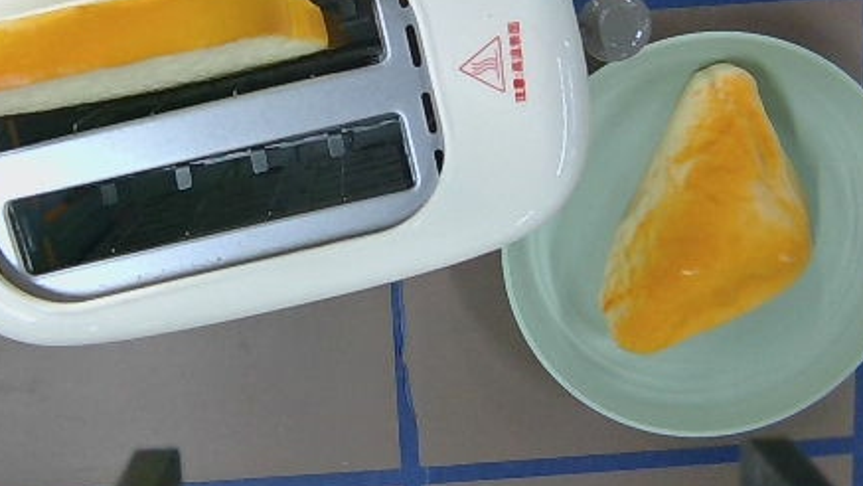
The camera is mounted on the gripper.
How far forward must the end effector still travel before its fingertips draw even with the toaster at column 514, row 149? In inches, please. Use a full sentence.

The forward offset of the toaster at column 514, row 149 from the gripper's fingertips along the approach axis is 5.3 inches.

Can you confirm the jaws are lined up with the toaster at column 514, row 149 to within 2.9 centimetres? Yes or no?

no

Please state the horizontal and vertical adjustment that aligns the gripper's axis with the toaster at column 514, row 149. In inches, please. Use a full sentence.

Aligning the claw with the toaster at column 514, row 149 in the gripper frame takes 1.1 inches right and 1.5 inches up.

